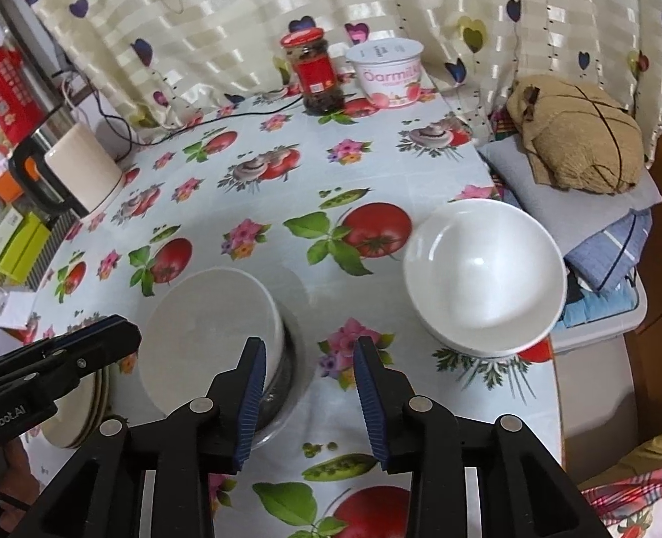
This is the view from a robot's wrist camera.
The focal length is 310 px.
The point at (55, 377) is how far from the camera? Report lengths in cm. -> 8.7
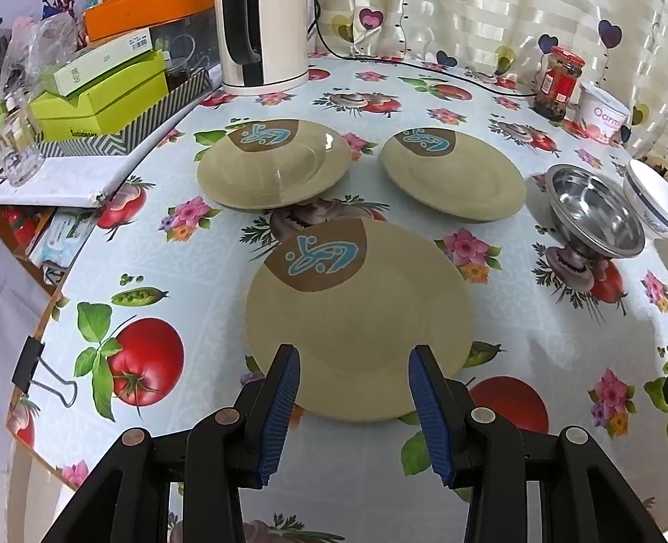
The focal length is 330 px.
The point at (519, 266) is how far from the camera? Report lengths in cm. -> 23.9
